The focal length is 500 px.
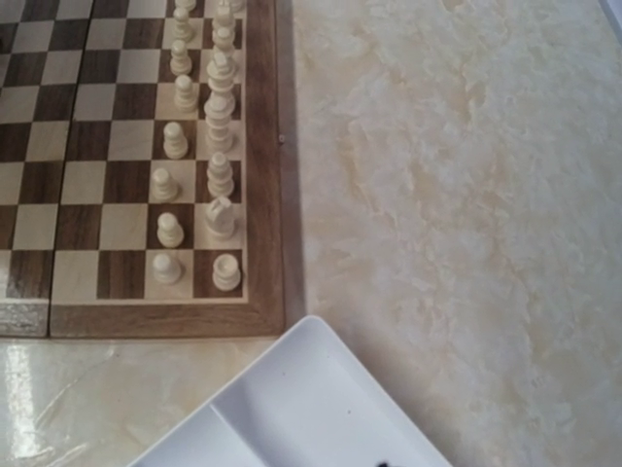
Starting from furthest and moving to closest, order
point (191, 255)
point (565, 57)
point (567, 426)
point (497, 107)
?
point (565, 57) → point (497, 107) → point (567, 426) → point (191, 255)

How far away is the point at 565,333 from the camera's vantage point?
34.5 cm

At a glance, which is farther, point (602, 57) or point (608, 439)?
point (602, 57)

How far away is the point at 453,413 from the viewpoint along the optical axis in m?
0.317

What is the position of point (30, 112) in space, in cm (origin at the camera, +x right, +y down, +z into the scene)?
(-19.3, -8.5, 31.6)

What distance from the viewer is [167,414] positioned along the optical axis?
29.3cm

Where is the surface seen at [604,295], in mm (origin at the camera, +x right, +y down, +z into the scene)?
(238, 49, 360)

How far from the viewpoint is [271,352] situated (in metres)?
0.314

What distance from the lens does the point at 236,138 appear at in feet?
1.085

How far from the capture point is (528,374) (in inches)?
13.06

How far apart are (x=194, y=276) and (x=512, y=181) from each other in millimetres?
256

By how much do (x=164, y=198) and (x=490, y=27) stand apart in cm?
33.7

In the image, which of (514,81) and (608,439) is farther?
(514,81)

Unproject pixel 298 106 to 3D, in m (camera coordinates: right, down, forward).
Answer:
(-0.006, -0.097, 0.373)

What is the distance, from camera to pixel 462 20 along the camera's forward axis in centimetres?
42.6

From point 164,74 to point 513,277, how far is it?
0.295 meters

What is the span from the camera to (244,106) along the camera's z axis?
0.339 metres

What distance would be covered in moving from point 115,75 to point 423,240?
251mm

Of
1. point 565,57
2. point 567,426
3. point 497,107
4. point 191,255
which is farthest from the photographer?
point 565,57

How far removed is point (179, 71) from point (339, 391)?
24.4 centimetres

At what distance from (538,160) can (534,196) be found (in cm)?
3.5

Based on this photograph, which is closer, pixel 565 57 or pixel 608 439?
pixel 608 439

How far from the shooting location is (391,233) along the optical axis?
1.149ft
